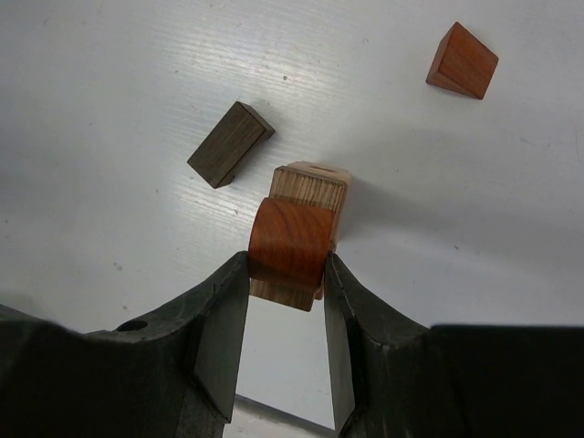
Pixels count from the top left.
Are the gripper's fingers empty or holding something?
holding something
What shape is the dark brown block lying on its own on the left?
It is a rectangular block.
From where this photo was taken, how far away is the dark brown cuboid at (x=230, y=144)? (Unit: millimeters) Tell me briefly.
Roughly 258 mm.
How far away from the viewer does the reddish-brown rounded block at (x=290, y=239) sit? (Unit: millimeters) Answer in a sentence.
The camera is 143 mm from the reddish-brown rounded block at (x=290, y=239).
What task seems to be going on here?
The gripper seems to be stacking wooden blocks, or taking one off a stack.
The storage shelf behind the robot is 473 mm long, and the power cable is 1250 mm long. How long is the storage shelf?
473 mm
